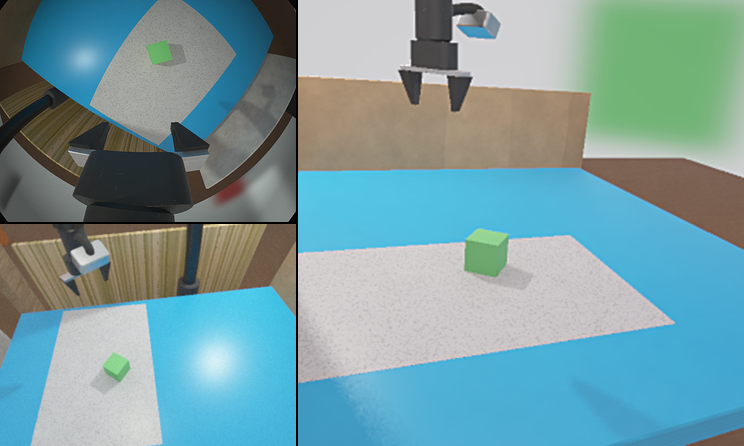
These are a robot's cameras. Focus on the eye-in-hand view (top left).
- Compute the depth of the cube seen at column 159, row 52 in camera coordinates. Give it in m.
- 0.249 meters
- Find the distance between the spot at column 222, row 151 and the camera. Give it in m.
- 0.450 meters
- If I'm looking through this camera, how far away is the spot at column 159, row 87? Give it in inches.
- 13.5 inches
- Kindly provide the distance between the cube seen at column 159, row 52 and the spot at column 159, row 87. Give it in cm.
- 11.7 centimeters
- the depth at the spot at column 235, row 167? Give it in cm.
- 33.4 centimeters
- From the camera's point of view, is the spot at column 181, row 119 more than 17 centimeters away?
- Yes
